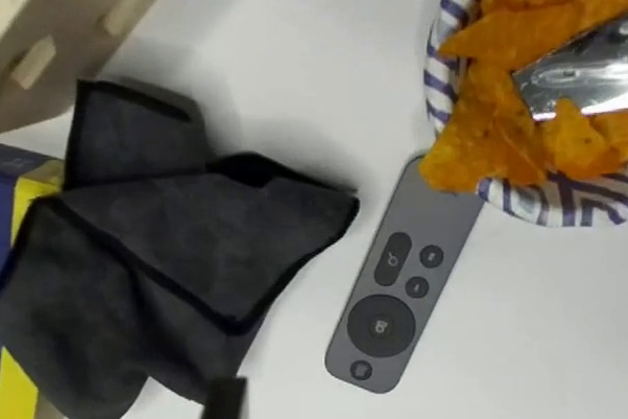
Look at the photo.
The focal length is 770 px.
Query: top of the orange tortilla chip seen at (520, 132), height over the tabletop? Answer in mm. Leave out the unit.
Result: 26
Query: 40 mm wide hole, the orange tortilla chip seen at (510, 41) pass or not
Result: yes
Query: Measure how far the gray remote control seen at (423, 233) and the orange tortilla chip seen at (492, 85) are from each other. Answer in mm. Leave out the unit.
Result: 87
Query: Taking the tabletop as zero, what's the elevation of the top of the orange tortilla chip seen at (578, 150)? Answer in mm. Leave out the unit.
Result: 17
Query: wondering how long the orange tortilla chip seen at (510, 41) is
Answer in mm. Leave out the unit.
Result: 65
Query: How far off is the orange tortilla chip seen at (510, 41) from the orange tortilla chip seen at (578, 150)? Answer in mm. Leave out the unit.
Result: 66
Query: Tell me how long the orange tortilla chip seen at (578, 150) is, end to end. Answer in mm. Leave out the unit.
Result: 37
